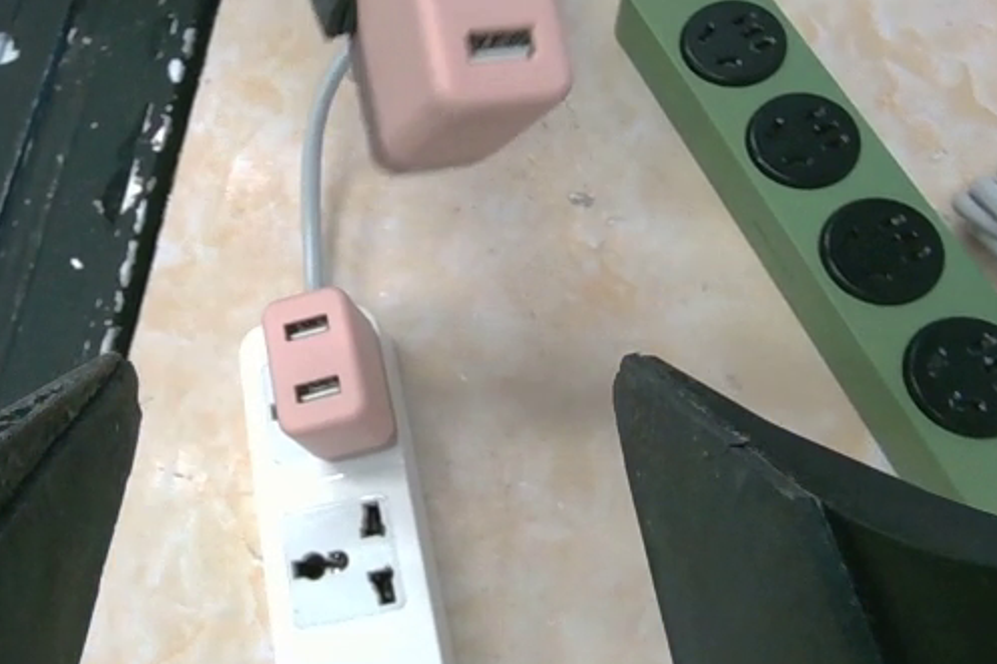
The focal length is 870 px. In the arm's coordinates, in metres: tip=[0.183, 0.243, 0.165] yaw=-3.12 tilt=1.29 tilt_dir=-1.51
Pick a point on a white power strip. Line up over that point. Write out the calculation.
White power strip: at (350, 560)
Going straight down, the gripper lands at: (449, 503)
Offset right in the picture ~ -0.027 m
Offset up in the picture ~ -0.020 m
Picture right, in the arm's axes = (cos(yaw), sin(yaw)) = (cos(-3.12), sin(-3.12)) = (-1.000, -0.022)
Picture up, in the arm's axes = (-sin(yaw), cos(yaw)) = (0.022, -1.000)
Move = offset right * picture right + offset up * picture up = -0.027 * (-1.000, -0.022) + (-0.020) * (0.022, -1.000) = (0.027, 0.021) m
Target = tip + move = (0.183, 0.243) + (0.027, 0.021) = (0.210, 0.264) m
Length of the move = sqrt(0.027**2 + 0.021**2) = 0.034 m
Lined up before moving (within 0.02 m)? 0.034 >= 0.02, so no
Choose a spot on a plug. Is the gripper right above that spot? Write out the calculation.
Plug: at (460, 67)
Going straight down, the gripper lands at: (449, 503)
Offset right in the picture ~ 0.017 m
Offset up in the picture ~ 0.044 m
Picture right, in the arm's axes = (cos(yaw), sin(yaw)) = (cos(-3.12), sin(-3.12)) = (-1.000, -0.022)
Picture up, in the arm's axes = (-sin(yaw), cos(yaw)) = (0.022, -1.000)
Move = offset right * picture right + offset up * picture up = 0.017 * (-1.000, -0.022) + 0.044 * (0.022, -1.000) = (-0.016, -0.044) m
Target = tip + move = (0.183, 0.243) + (-0.016, -0.044) = (0.167, 0.199) m
Length of the move = sqrt((-0.016)**2 + (-0.044)**2) = 0.047 m
Lined up (within 0.02 m)? 0.047 >= 0.02, so no
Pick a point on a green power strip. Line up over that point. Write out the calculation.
Green power strip: at (987, 430)
Going straight down, the gripper lands at: (449, 503)
Offset right in the picture ~ 0.157 m
Offset up in the picture ~ 0.012 m
Picture right, in the arm's axes = (cos(yaw), sin(yaw)) = (cos(-3.12), sin(-3.12)) = (-1.000, -0.022)
Picture up, in the arm's axes = (-sin(yaw), cos(yaw)) = (0.022, -1.000)
Move = offset right * picture right + offset up * picture up = 0.157 * (-1.000, -0.022) + 0.012 * (0.022, -1.000) = (-0.157, -0.015) m
Target = tip + move = (0.183, 0.243) + (-0.157, -0.015) = (0.026, 0.228) m
Length of the move = sqrt((-0.157)**2 + (-0.015)**2) = 0.158 m
Lined up before moving (within 0.02 m)? 0.158 >= 0.02, so no
